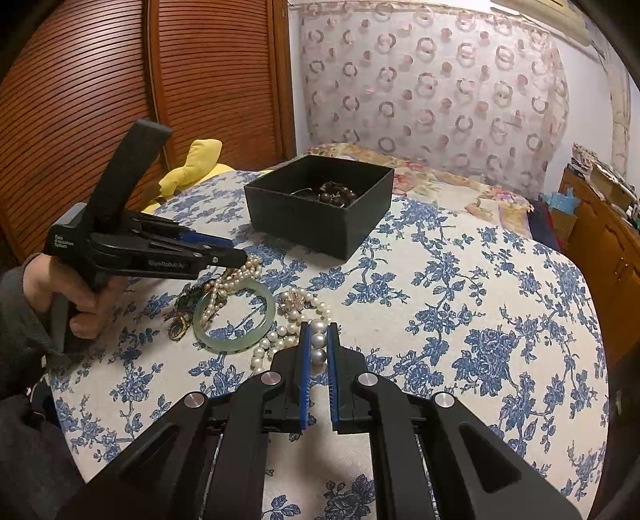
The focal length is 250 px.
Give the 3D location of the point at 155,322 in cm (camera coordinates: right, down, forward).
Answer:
(-15.3, 4.9, 19.0)

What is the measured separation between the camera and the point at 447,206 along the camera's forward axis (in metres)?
0.913

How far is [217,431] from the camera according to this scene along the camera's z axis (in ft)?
0.204

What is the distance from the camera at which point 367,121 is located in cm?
183.4

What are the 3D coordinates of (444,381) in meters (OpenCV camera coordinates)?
(0.086, 0.076, 0.141)

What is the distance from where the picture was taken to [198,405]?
6.3 cm

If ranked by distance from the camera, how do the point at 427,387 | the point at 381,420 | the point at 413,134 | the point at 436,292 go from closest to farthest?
the point at 381,420
the point at 427,387
the point at 436,292
the point at 413,134

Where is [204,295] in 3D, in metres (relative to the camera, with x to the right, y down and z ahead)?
(-0.105, 0.023, 0.209)

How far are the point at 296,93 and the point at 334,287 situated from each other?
2364 millimetres

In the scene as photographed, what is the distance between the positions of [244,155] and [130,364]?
118.3 cm

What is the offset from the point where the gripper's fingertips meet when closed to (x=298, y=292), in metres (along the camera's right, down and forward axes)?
(-0.018, -0.018, 0.078)

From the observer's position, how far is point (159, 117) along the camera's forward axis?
634 millimetres

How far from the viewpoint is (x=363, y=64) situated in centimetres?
149.1

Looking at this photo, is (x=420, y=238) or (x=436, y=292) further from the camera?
(x=420, y=238)

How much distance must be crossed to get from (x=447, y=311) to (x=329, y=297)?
3.99 inches

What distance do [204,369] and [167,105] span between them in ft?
3.174

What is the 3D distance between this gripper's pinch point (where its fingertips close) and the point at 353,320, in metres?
0.063

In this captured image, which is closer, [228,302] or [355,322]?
[355,322]

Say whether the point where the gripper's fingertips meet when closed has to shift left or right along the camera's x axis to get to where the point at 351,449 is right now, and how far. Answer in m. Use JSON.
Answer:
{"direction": "right", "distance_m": 0.018}

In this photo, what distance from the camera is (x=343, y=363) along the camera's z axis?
9.1 cm

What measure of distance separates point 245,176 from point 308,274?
1.019 ft

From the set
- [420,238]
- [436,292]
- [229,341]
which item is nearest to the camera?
[229,341]

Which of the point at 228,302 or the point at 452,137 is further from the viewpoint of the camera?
the point at 452,137

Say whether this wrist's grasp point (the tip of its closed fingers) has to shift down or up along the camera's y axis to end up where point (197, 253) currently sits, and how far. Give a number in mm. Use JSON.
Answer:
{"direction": "up", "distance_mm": 49}

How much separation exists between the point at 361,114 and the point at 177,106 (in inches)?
63.83

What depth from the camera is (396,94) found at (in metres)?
1.560

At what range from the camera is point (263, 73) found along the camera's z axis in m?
0.970
